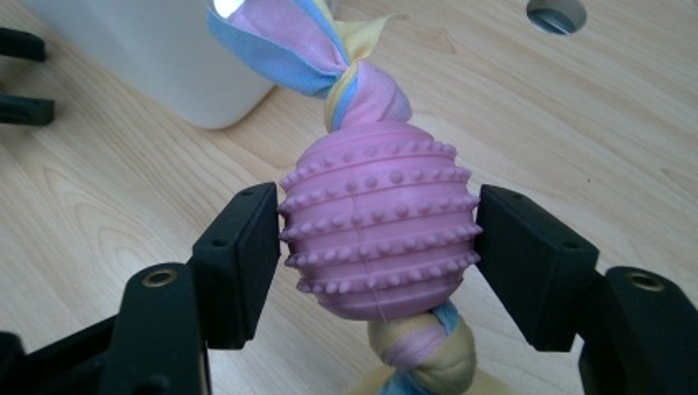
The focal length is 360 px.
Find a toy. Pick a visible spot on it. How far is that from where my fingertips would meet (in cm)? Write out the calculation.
Where the fingertips would meet: at (376, 218), depth ~ 11.2 cm
Toy: at (376, 208), depth ~ 7.8 cm
Forward = object depth - fingertip depth = 7.8 - 11.2 = -3.4 cm
Right of the fingertips ~ -0.3 cm
Down from the fingertips ~ -0.4 cm
Total distance = sqrt(forward**2 + right**2 + down**2) = sqrt((-3.4)**2 + (-0.3)**2 + (-0.4)**2) = 3.4 cm
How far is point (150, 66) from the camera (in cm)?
20.2
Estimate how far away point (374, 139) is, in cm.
8.5
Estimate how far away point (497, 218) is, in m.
0.088
